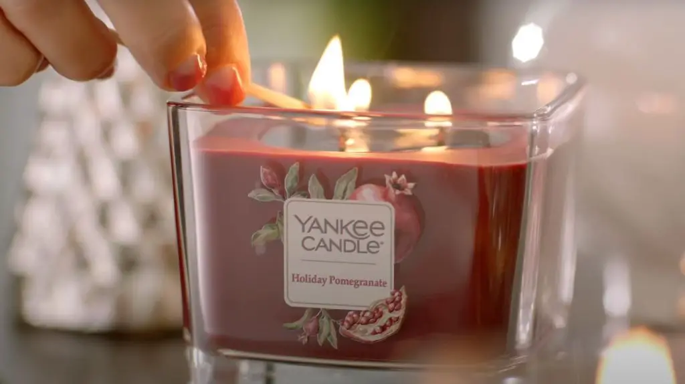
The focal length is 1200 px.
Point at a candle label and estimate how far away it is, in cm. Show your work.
Pixel: (340, 251)
Edges: (298, 164), (371, 343)
Apparent size = √((371 − 298)² + (343 − 164)²) = 193 px
Physical size ≈ 5.7 cm
Distance from the camera = focal length × physical size ÷ apparent size = 1200 × 5.7 ÷ 193 = 35.4 cm
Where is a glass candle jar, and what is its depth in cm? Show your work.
Pixel: (380, 217)
Edges: (182, 244), (572, 193)
Apparent size = √((572 − 182)² + (244 − 193)²) = 393 px
Physical size ≈ 11.8 cm
Distance from the camera = focal length × physical size ÷ apparent size = 1200 × 11.8 ÷ 393 = 36.0 cm
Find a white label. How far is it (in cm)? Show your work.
Pixel: (338, 253)
Edges: (284, 267), (394, 238)
Apparent size = √((394 − 284)² + (267 − 238)²) = 114 px
Physical size ≈ 3.3 cm
Distance from the camera = focal length × physical size ÷ apparent size = 1200 × 3.3 ÷ 114 = 34.7 cm
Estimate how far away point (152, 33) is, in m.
0.334
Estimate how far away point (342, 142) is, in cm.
35.4
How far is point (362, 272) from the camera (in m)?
0.354
